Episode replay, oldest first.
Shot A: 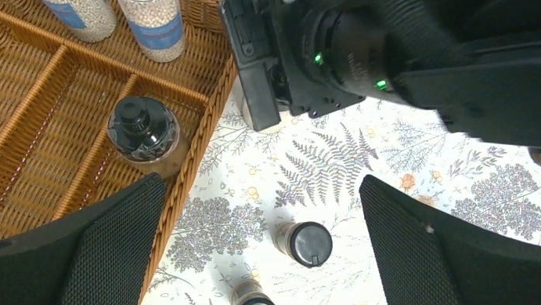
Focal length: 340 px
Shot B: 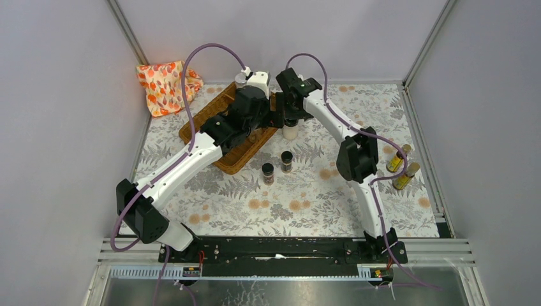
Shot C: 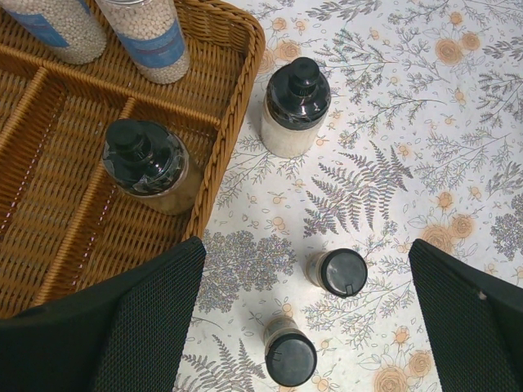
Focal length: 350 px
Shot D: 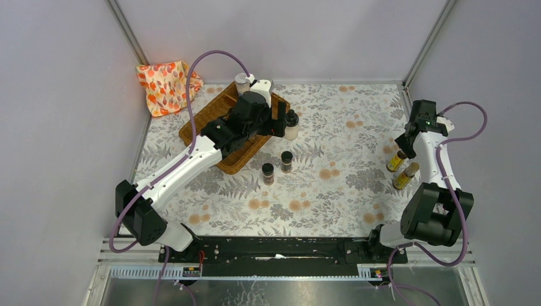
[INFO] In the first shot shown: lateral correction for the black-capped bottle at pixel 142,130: 4 in left
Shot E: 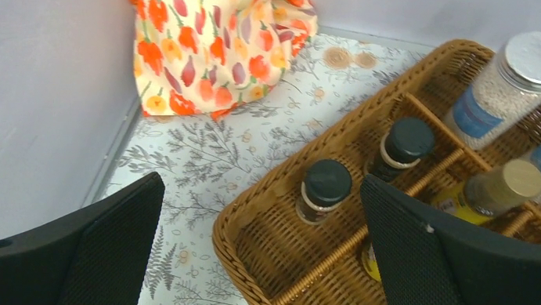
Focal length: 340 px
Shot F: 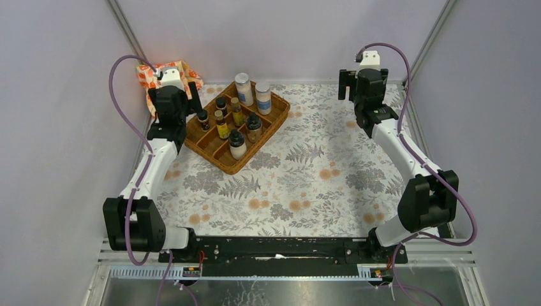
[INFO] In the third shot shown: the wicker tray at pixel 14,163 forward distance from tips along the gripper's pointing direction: 6 in
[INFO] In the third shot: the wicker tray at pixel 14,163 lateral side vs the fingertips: left
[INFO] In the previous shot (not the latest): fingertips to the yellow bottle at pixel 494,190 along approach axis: 2 in
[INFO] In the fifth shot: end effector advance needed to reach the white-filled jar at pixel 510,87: 6 in
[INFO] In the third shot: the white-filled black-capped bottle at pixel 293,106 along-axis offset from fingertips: 7 in
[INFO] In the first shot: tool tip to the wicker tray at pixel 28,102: 13 in
